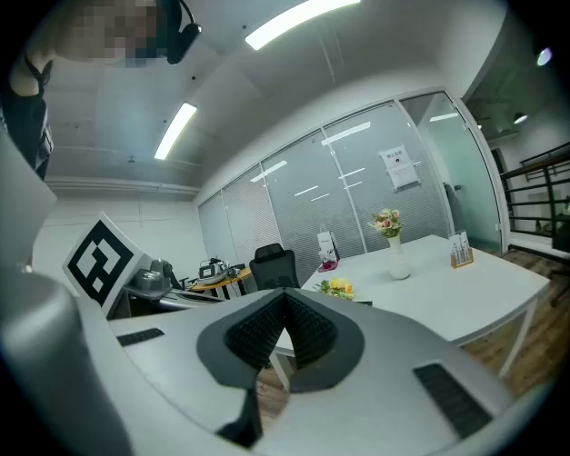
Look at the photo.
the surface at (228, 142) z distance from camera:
2.6 m
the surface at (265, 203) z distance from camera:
2.2 m
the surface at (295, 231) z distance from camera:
2.0 m
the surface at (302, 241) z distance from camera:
1.9 m
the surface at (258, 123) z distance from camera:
2.2 m
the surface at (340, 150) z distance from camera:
1.5 m
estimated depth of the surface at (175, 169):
3.0 m
